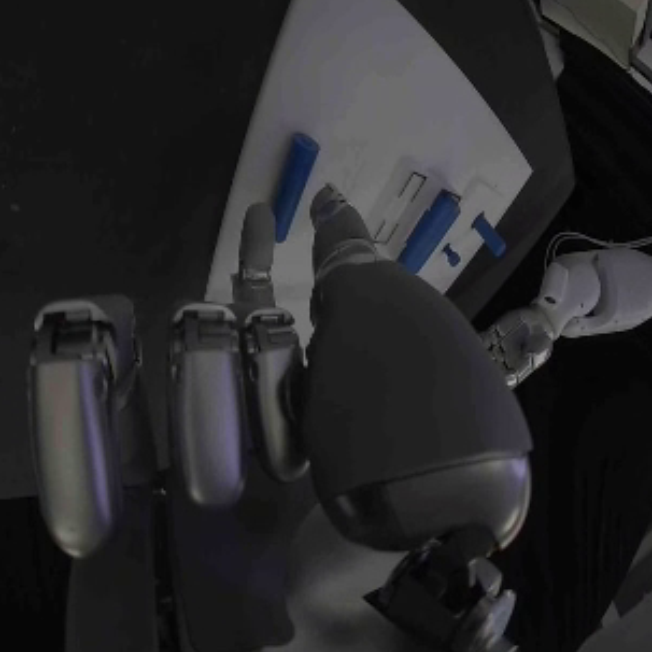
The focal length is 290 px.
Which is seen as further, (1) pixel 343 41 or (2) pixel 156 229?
(2) pixel 156 229

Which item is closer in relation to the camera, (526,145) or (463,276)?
(526,145)

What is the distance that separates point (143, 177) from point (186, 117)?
33 mm

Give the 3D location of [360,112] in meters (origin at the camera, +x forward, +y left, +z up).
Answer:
(0.149, -0.021, 0.099)

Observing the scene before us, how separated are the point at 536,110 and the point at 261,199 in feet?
1.059

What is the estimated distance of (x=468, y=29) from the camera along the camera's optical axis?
0.139m

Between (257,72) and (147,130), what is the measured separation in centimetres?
5.5

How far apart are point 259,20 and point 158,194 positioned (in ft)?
0.275

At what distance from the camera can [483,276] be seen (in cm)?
52.4

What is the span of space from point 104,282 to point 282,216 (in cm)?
11.4

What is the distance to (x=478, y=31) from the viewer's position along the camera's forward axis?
0.143 metres

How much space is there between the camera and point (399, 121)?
0.544ft

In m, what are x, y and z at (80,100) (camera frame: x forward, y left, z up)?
(0.076, 0.101, 0.070)

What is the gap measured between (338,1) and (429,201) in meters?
0.144

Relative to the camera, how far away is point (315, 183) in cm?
16.8

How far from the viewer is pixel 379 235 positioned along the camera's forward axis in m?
0.222

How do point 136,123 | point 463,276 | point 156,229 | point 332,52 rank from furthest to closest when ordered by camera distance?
point 463,276
point 156,229
point 332,52
point 136,123

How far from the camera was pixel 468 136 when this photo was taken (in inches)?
8.25

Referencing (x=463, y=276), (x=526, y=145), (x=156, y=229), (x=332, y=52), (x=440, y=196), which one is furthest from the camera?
(x=463, y=276)

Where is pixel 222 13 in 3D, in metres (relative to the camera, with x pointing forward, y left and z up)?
(0.083, 0.042, 0.100)

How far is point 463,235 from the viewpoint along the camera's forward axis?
323 mm

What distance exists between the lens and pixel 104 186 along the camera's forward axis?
106mm
